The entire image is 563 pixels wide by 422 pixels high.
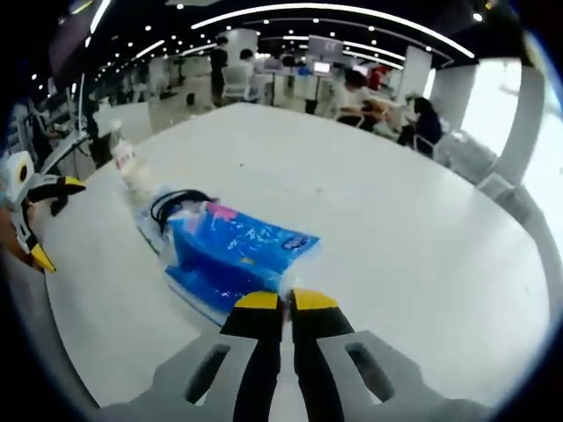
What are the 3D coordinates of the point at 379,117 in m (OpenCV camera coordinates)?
(1.051, -1.007, 1.720)

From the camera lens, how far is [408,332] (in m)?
0.174

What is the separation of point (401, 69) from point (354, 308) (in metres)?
5.780

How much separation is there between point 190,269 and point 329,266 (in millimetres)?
189

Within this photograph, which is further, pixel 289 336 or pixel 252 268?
pixel 289 336

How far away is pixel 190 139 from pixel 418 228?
0.706 m

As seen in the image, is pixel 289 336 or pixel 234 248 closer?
pixel 234 248

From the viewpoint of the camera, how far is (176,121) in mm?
2926

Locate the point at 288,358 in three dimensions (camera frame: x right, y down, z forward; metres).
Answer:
(0.003, 0.170, 0.160)

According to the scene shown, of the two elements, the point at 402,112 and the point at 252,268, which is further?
the point at 402,112

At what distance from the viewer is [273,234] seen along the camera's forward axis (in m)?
0.151

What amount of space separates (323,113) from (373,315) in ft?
9.892

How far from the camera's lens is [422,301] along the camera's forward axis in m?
0.208

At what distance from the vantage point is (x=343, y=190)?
396mm

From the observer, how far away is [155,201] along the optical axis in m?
0.289

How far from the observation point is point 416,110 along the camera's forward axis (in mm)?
1608

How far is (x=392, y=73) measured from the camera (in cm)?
348.5

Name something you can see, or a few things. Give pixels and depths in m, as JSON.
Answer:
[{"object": "blue tissue pack", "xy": [236, 258], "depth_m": 0.128}]
